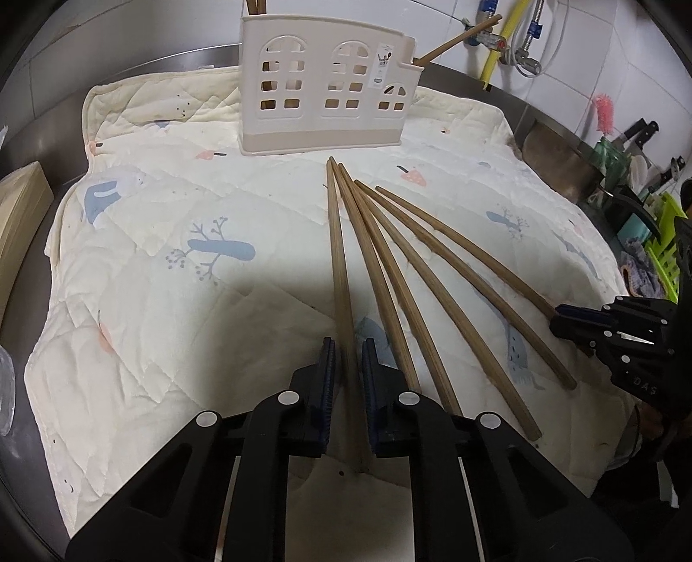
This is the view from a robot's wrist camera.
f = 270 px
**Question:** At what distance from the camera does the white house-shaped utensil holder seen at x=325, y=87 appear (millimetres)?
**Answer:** Somewhere near 198 millimetres.

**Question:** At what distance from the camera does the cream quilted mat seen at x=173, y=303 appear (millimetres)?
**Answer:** Somewhere near 123 millimetres.

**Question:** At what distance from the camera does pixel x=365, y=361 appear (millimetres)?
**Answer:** Somewhere near 105 millimetres.

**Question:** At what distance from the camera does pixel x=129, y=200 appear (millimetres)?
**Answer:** Somewhere near 160 millimetres.

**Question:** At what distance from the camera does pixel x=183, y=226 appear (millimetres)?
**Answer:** Somewhere near 158 millimetres.

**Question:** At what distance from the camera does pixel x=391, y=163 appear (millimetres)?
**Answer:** Somewhere near 257 millimetres.

